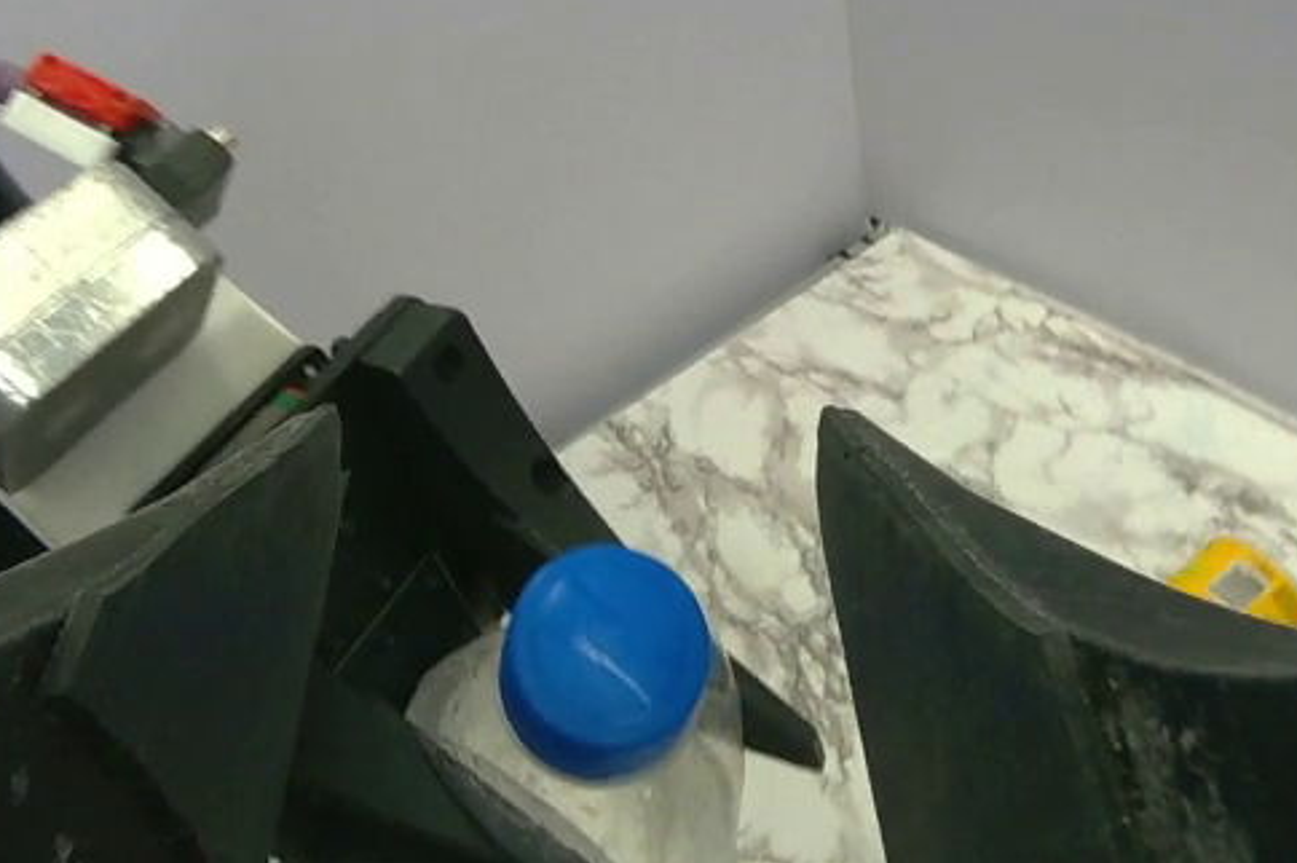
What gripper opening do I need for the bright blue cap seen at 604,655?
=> Around 2.9 centimetres across.
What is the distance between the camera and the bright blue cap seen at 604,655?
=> The bright blue cap seen at 604,655 sits about 14.6 centimetres away.
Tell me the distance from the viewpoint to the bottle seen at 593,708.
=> Close to 14.3 centimetres.
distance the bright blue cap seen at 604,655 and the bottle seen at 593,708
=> About 0.7 centimetres, straight-line.
